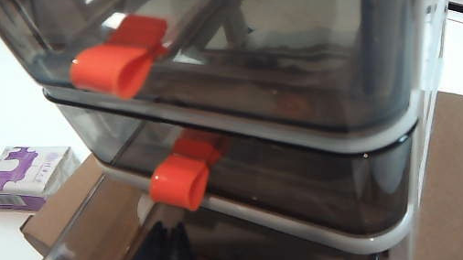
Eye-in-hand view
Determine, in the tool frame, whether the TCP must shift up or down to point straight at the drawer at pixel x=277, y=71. Up.
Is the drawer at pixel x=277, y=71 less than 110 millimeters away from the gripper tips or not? Yes.
